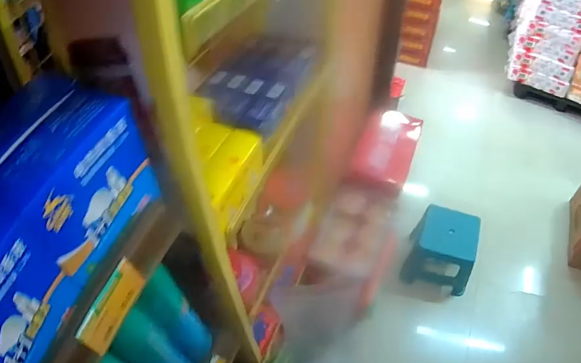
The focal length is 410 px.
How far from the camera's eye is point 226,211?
530 millimetres

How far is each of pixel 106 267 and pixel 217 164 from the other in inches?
9.19

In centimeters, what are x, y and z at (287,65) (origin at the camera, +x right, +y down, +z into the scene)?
(-0.9, -21.3, 72.5)

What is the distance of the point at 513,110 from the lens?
2196 mm

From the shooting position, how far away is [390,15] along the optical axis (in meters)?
1.169

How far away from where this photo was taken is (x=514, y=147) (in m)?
1.999

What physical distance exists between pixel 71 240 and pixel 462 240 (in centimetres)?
142.1

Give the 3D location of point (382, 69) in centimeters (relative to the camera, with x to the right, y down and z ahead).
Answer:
(29.5, -36.6, 125.9)

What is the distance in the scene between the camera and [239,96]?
679 millimetres

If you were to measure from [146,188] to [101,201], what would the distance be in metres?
0.063

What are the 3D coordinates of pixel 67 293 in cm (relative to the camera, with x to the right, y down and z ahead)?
(-18.6, 9.3, 28.9)

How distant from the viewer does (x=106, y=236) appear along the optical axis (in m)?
0.328

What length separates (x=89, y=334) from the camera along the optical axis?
0.307 metres

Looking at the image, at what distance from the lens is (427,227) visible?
4.682 ft

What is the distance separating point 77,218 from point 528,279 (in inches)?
72.69

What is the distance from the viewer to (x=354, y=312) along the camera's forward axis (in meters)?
1.237
